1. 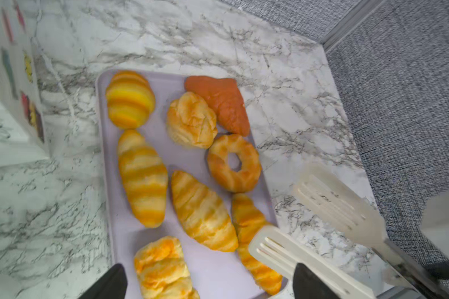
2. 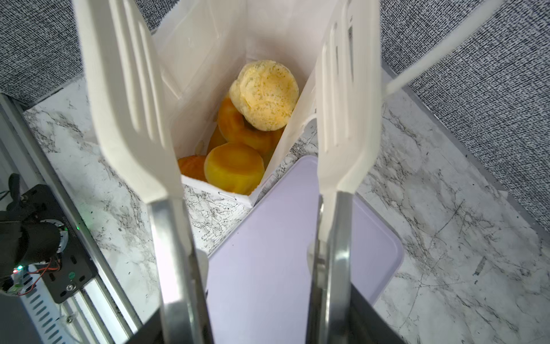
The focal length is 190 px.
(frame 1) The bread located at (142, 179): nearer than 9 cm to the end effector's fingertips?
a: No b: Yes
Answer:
a
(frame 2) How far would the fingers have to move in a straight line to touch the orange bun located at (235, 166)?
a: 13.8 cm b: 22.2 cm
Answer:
a
